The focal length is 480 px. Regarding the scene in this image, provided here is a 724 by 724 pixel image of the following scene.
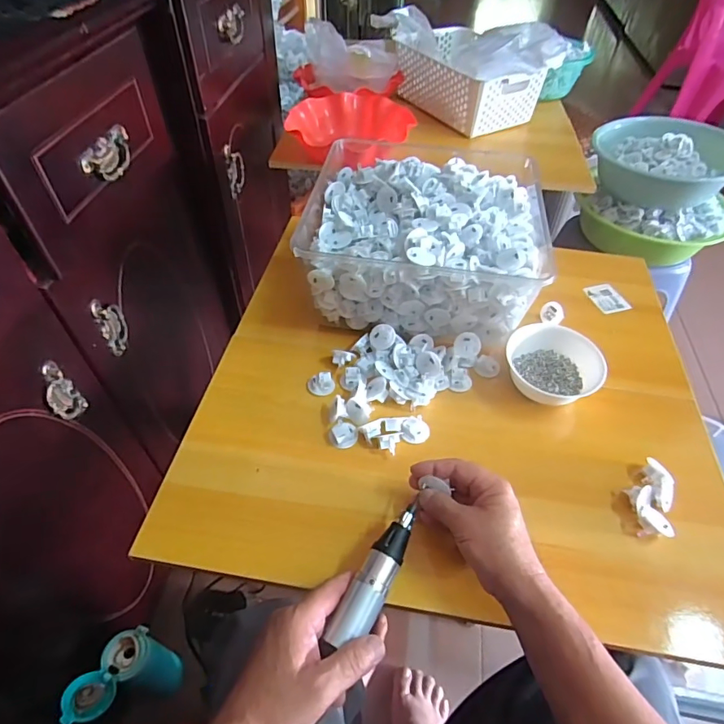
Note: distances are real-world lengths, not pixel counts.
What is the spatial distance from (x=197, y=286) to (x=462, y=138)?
1.896 ft

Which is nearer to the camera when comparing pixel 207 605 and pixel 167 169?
pixel 167 169

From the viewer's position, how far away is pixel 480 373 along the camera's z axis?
2.009ft

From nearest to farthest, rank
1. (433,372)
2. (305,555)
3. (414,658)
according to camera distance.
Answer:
(305,555) < (433,372) < (414,658)

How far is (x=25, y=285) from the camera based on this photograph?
465 millimetres

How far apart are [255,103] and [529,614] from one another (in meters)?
0.895

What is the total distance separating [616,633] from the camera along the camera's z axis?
437 millimetres

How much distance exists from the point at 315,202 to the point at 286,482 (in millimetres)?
359

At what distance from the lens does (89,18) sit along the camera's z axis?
456 millimetres

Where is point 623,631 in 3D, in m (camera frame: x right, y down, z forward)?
(0.240, 0.247, 0.437)

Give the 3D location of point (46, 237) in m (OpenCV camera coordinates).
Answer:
(-0.314, -0.123, 0.474)

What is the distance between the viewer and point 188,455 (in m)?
0.520

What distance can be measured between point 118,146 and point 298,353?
315 mm

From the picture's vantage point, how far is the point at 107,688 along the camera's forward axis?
2.042ft

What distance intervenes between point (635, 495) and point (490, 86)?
72.5cm

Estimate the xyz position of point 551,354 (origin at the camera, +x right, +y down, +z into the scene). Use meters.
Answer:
(0.243, -0.010, 0.610)

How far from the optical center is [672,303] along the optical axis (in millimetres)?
1123

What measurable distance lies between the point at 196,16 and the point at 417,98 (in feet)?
1.700

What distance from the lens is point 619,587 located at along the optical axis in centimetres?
45.9

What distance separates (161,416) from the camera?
76.8 centimetres

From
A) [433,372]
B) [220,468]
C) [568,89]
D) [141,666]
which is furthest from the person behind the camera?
[568,89]

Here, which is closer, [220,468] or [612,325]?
[220,468]
